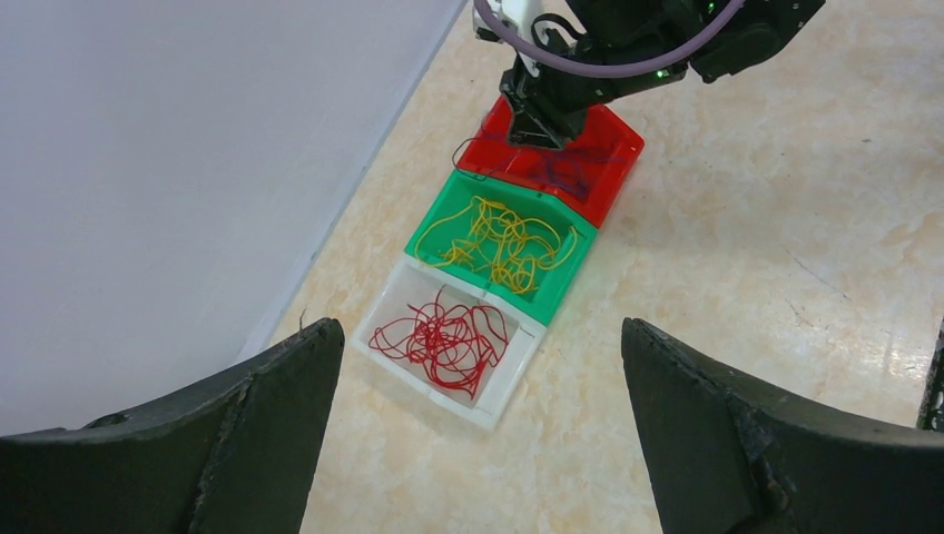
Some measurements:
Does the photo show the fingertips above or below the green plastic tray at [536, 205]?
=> below
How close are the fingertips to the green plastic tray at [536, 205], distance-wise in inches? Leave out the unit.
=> 15.2
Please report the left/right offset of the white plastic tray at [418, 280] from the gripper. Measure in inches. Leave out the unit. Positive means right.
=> -2.9
